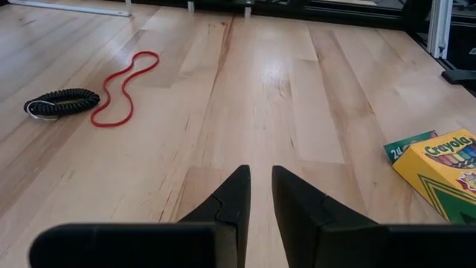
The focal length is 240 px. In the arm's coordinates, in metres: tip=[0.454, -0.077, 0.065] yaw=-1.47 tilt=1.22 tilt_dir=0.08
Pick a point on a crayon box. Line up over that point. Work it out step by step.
Crayon box: at (435, 164)
Spot straight below the gripper: (251, 248)
Offset right in the image ~ 0.140 m
Offset up in the image ~ 0.054 m
Image right, in the arm's axes = (cos(yaw), sin(yaw)) = (cos(-1.47), sin(-1.47)) = (0.101, -0.995)
Image up, in the arm's axes = (-sin(yaw), cos(yaw)) = (0.995, 0.101)
Move = offset right * image right + offset up * image up = 0.140 * (0.101, -0.995) + 0.054 * (0.995, 0.101) = (0.068, -0.134) m
New position = tip + move = (0.454, -0.077) + (0.068, -0.134) = (0.522, -0.211) m
Length of the move = sqrt(0.068**2 + (-0.134)**2) = 0.150 m
Lined up to begin with (within 0.02 m)? 0.150 >= 0.02, so no
